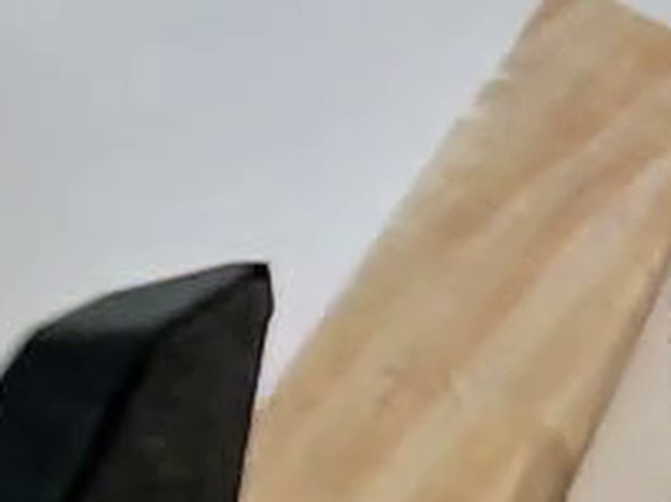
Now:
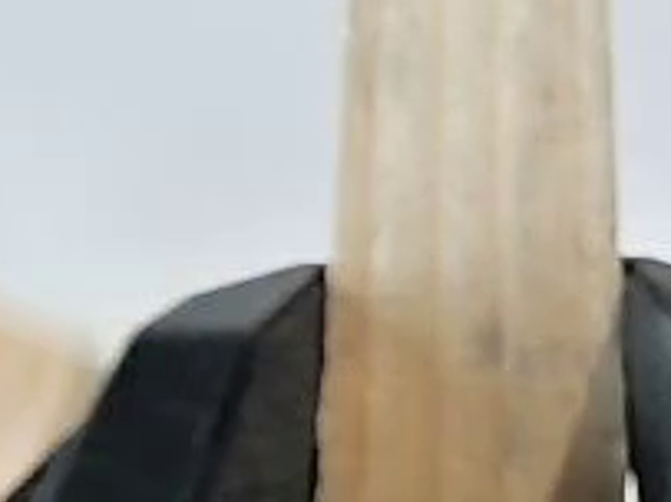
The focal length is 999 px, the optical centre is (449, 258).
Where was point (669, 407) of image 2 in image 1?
on the gripper
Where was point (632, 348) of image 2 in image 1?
on the gripper
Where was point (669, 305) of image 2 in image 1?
on the gripper
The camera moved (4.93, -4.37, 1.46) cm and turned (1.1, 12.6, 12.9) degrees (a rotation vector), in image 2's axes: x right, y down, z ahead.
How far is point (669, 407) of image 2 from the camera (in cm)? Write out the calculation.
In image 1: it moves with the camera, so can't triangulate
Depth by eye ≈ 7.9 cm
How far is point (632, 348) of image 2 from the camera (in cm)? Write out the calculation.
In image 1: it moves with the camera, so can't triangulate
Depth by eye ≈ 9.2 cm
